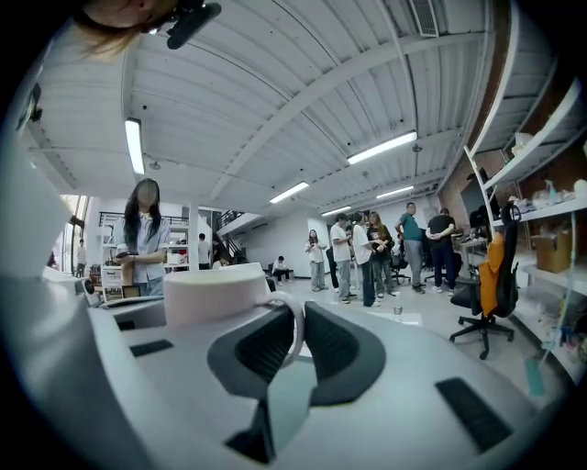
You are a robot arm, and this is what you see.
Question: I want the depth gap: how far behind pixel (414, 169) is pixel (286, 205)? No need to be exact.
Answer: 8ft.

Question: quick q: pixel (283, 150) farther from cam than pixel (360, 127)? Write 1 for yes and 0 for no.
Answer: 1

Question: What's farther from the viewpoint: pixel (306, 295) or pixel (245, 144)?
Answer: Pixel (306, 295).

